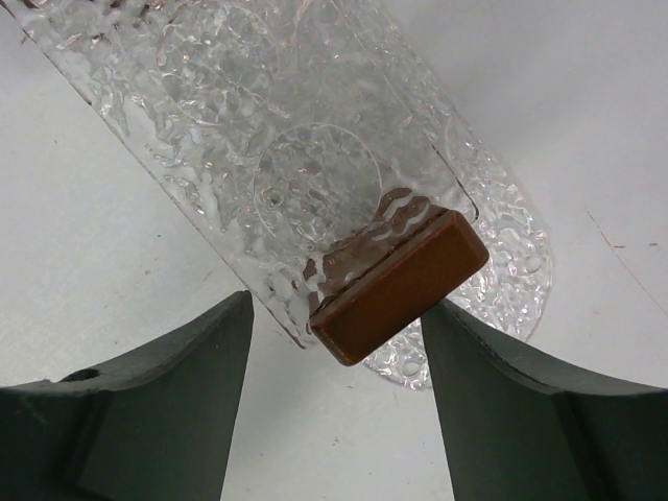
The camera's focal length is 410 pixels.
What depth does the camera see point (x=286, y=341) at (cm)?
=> about 20.9 cm
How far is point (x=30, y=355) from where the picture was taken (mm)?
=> about 201 mm
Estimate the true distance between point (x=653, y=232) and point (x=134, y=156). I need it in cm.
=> about 26.4 cm
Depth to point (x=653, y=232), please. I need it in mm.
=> about 213 mm
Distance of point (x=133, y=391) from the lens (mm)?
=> about 64 mm
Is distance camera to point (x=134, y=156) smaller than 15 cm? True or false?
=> false
